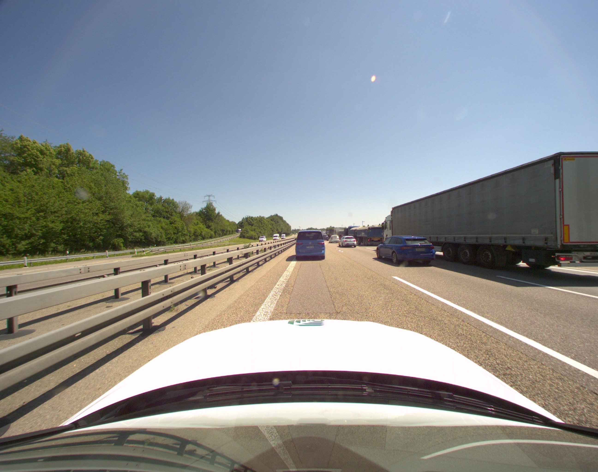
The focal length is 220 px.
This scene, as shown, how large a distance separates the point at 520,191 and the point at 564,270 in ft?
12.5

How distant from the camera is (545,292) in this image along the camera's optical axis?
18.5ft

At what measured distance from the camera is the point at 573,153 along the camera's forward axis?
681 cm

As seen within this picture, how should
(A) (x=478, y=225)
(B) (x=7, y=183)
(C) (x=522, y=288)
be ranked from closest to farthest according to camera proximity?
(C) (x=522, y=288) < (A) (x=478, y=225) < (B) (x=7, y=183)

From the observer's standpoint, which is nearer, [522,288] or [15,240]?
[522,288]

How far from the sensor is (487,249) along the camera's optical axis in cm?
974

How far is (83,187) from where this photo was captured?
32.8 metres

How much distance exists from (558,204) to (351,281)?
265 inches

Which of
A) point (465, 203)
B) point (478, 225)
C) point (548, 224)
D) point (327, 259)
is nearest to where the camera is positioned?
point (548, 224)

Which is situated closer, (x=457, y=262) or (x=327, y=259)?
(x=457, y=262)

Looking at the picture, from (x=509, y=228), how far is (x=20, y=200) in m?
45.2

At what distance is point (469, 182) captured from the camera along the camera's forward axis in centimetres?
1065

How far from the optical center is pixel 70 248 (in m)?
32.9

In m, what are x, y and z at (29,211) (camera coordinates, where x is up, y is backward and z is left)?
(2.65, -26.35, 32.20)

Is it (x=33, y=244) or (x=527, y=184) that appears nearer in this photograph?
(x=527, y=184)

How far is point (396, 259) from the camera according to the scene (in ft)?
37.1

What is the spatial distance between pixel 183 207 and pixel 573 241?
8178cm

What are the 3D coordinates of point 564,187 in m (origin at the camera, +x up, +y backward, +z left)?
(1.36, -6.56, -7.65)

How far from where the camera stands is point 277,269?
10.2 metres

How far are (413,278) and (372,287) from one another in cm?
217

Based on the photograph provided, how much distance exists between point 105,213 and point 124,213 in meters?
4.18

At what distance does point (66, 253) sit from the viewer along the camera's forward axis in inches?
1246

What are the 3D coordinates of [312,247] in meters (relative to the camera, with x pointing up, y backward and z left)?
(-0.77, -13.51, -0.57)
